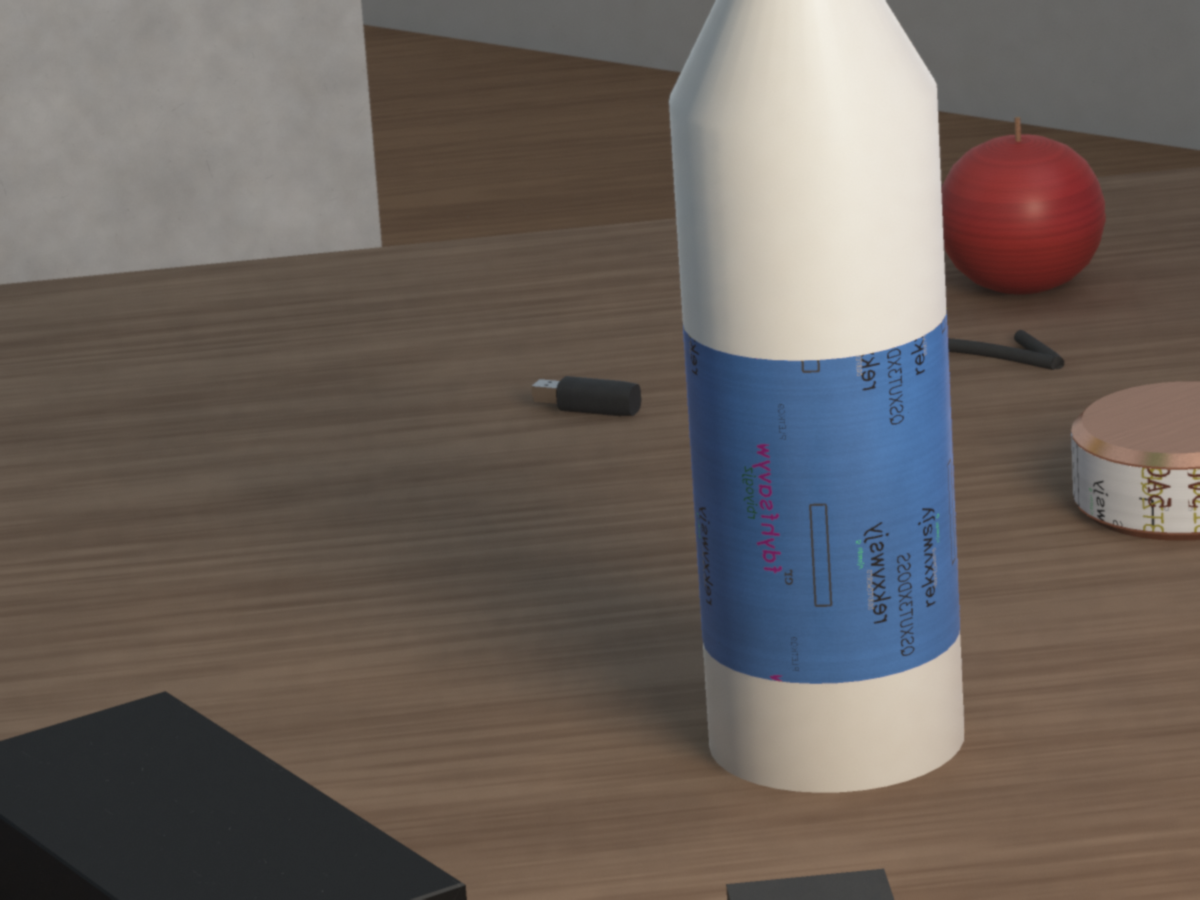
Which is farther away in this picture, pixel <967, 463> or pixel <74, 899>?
pixel <967, 463>
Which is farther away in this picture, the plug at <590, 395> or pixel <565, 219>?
pixel <565, 219>
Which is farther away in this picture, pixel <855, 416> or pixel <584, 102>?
pixel <584, 102>
